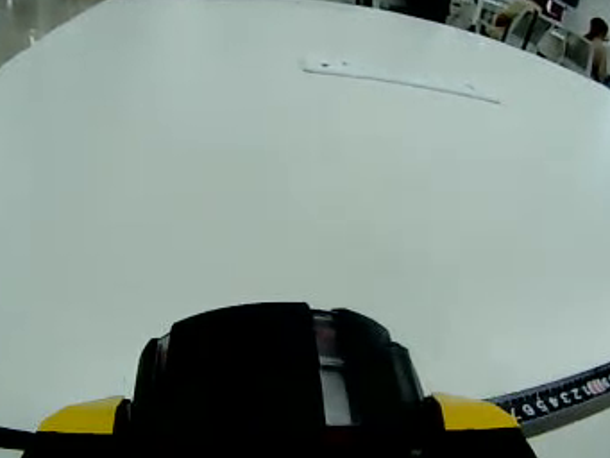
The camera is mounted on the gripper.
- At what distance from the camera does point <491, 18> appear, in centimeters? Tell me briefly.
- It's roughly 288.7 centimetres from the lens.
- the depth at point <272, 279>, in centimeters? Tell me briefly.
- About 20.2 centimetres from the camera.
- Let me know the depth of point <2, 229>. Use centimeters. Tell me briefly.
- Somewhere near 19.0 centimetres.
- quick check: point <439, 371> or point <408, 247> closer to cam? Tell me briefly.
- Closer: point <439, 371>
